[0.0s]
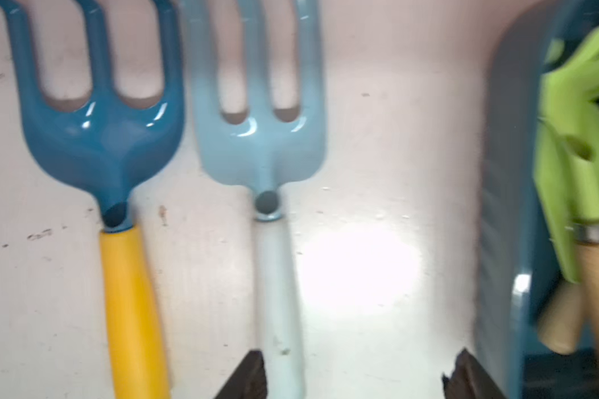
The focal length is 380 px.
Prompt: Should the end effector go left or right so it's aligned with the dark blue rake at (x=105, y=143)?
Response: Left, no doubt.

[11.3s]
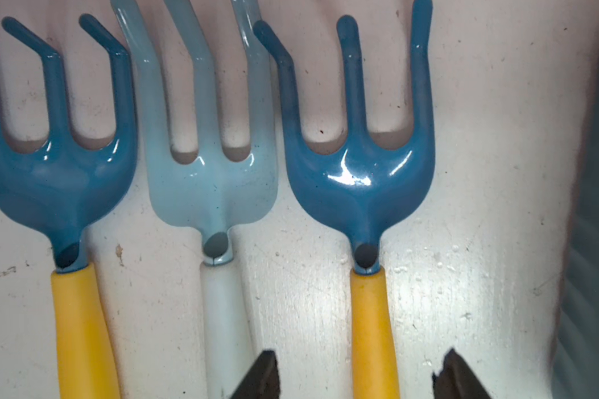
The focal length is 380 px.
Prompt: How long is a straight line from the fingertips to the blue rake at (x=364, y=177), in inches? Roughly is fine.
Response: Distance is 4 in.

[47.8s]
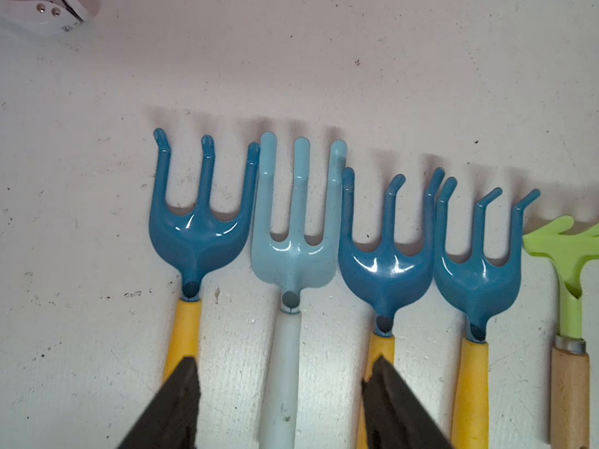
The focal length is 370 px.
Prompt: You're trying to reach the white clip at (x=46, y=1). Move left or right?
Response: Left for the white clip at (x=46, y=1).

